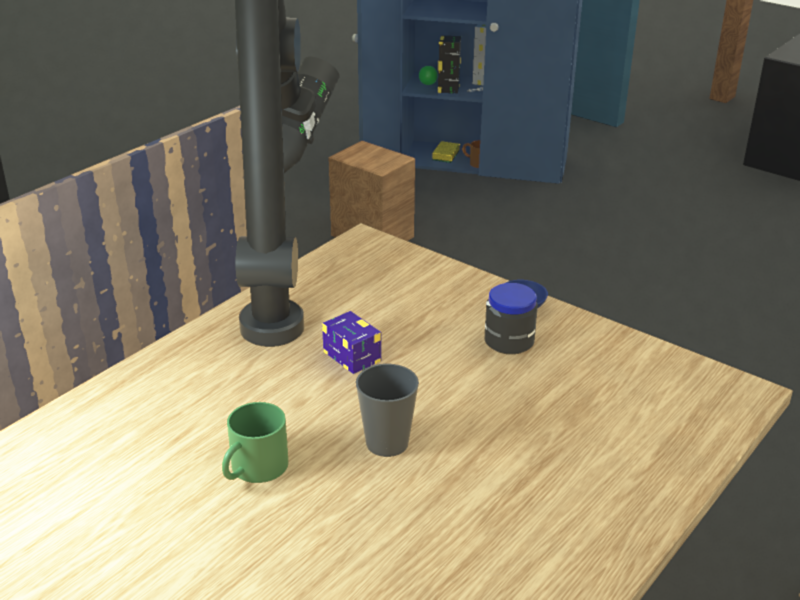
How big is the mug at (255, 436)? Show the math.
Actual size ≈ 11.3 cm
Edge pixels: (255, 402), (255, 482)
Size in the image = 482 − 402 = 80 px
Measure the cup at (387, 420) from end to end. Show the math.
Actual size ≈ 13.2 cm
Edge pixels: (387, 364), (387, 456)
Size in the image = 456 − 364 = 92 px
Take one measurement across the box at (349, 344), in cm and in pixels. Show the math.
Actual size ≈ 7.9 cm
Edge pixels: (337, 361), (366, 322)
Size in the image = √((366 − 337)² + (361 − 322)²) = 49 px
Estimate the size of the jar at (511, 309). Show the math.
Actual size ≈ 11.6 cm
Edge pixels: (508, 353), (513, 283)
Size in the image = √((513 − 508)² + (353 − 283)²) = 70 px
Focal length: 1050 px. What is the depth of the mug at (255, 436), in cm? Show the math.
Distance from the camera = focal length × actual size ÷ size in the image = 1050 × 11.3 ÷ 80 = 148.3 cm
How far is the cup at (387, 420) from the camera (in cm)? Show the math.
Distance from the camera = focal length × actual size ÷ size in the image = 1050 × 13.2 ÷ 92 = 150.7 cm
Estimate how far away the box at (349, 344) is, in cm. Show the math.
Distance from the camera = focal length × actual size ÷ size in the image = 1050 × 7.9 ÷ 49 = 169.3 cm
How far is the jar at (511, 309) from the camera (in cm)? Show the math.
Distance from the camera = focal length × actual size ÷ size in the image = 1050 × 11.6 ÷ 70 = 174.0 cm
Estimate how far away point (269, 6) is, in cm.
153.3
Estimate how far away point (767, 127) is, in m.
3.716
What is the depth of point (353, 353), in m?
1.660
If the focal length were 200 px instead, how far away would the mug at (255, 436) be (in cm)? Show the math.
Distance from the camera = focal length × actual size ÷ size in the image = 200 × 11.3 ÷ 80 = 28.2 cm
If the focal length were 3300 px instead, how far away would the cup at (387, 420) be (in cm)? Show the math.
Distance from the camera = focal length × actual size ÷ size in the image = 3300 × 13.2 ÷ 92 = 473.5 cm
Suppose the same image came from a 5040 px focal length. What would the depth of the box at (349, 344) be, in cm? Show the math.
Distance from the camera = focal length × actual size ÷ size in the image = 5040 × 7.9 ÷ 49 = 812.6 cm
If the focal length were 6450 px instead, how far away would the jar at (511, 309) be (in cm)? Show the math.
Distance from the camera = focal length × actual size ÷ size in the image = 6450 × 11.6 ÷ 70 = 1068.9 cm
